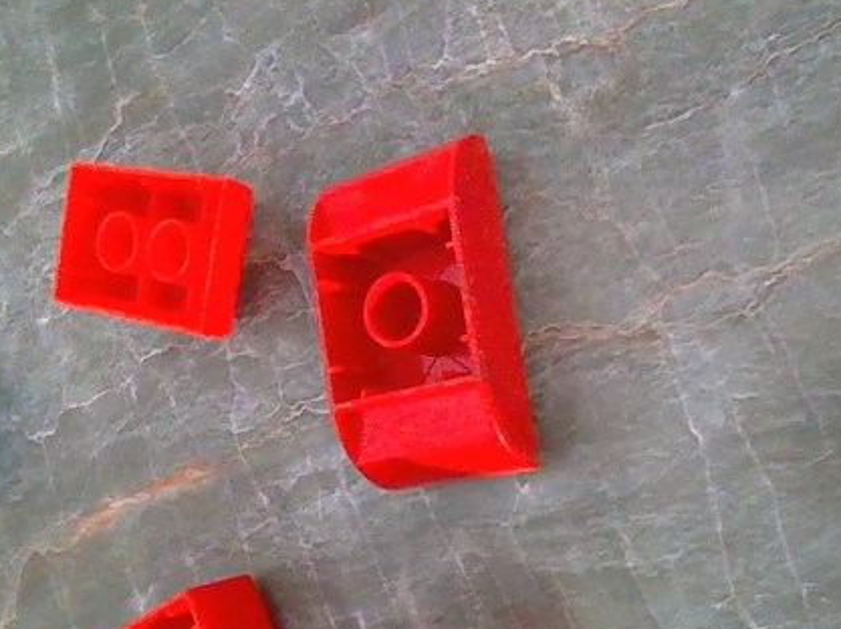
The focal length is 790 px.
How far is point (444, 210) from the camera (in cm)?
13.3
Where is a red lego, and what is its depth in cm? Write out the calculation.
Pixel: (420, 341)
Opposite edges: (393, 166), (442, 479)
Size in the image = √((442 − 393)² + (479 − 166)²) = 317 px
Actual size ≈ 5.7 cm
Distance from the camera = focal length × actual size / size in the image = 790 × 5.7 / 317 = 14.2 cm
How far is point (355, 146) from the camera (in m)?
0.169
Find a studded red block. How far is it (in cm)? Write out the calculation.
Pixel: (152, 238)
Opposite edges: (142, 321), (163, 171)
Size in the image = √((163 − 142)² + (321 − 171)²) = 151 px
Actual size ≈ 3.1 cm
Distance from the camera = focal length × actual size / size in the image = 790 × 3.1 / 151 = 16.2 cm
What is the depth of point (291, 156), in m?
0.176
